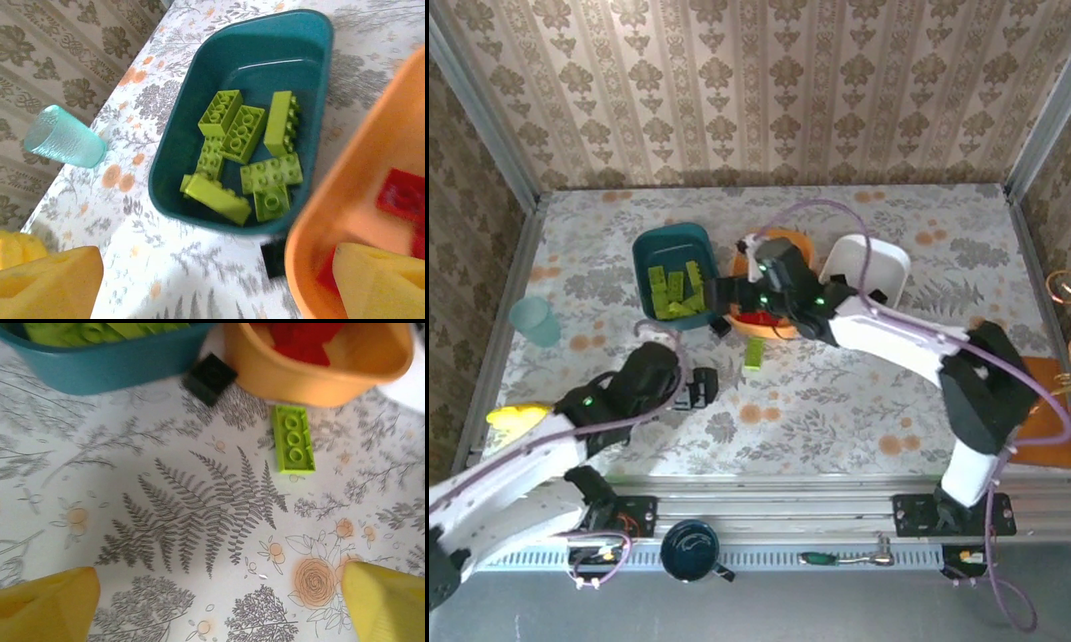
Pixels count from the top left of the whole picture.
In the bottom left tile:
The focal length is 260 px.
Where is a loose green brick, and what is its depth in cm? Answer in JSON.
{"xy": [294, 448], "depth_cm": 23.0}
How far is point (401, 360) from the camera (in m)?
0.221
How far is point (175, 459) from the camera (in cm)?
21.4
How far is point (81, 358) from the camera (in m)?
0.153
